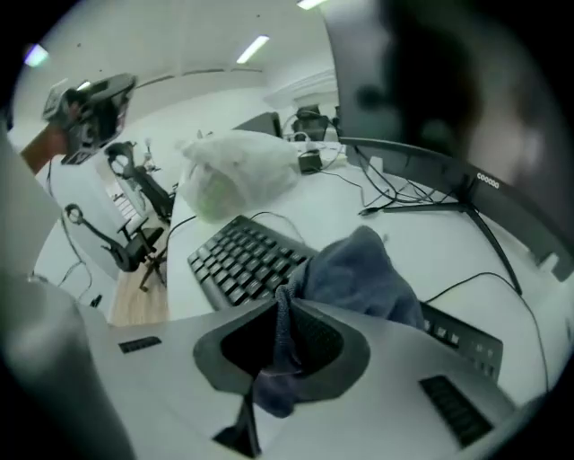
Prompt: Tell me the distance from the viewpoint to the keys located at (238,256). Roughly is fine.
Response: Maybe 18 cm.

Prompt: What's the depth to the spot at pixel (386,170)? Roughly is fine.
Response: I'd estimate 33 cm.

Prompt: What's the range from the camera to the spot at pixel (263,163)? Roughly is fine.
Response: Close to 27 cm.

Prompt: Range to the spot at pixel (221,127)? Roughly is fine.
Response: Roughly 297 cm.

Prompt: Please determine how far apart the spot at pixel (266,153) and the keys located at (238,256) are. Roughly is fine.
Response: Roughly 23 cm.

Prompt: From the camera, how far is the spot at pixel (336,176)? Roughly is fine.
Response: The depth is 37 cm.

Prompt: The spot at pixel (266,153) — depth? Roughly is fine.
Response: Somewhere near 27 cm.

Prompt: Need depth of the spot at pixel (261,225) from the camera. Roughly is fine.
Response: 22 cm, roughly.

